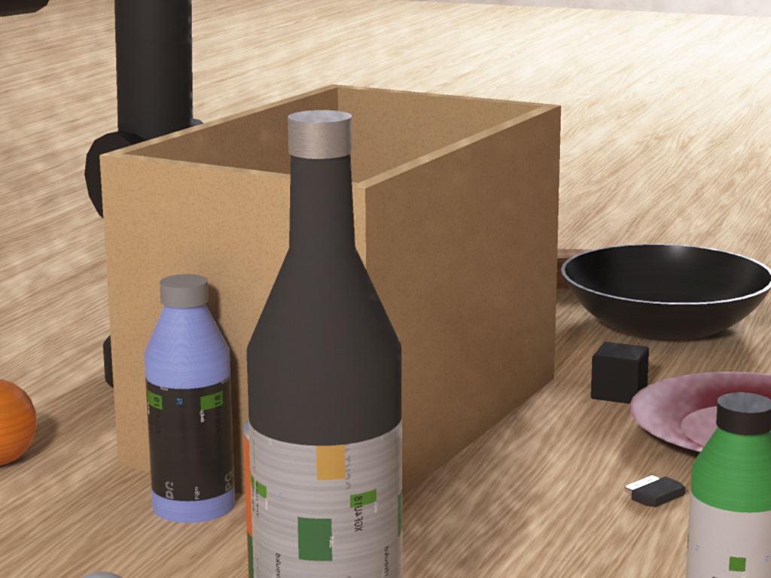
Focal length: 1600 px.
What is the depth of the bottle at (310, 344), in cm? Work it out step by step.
Physical size ~ 7.3 cm
Edge pixels: (247, 346), (399, 343)
Apparent size = sqrt((399 - 247)**2 + (346 - 343)**2) = 152 px
Distance from the camera = focal length * physical size / apparent size = 1600 * 7.3 / 152 = 76.8 cm
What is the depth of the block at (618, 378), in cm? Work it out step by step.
Physical size ~ 4.5 cm
Edge pixels: (616, 401), (622, 344)
Apparent size = sqrt((622 - 616)**2 + (401 - 344)**2) = 57 px
Distance from the camera = focal length * physical size / apparent size = 1600 * 4.5 / 57 = 126.3 cm
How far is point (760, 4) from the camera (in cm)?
328.8
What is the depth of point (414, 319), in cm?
103.9
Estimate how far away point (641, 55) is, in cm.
282.6
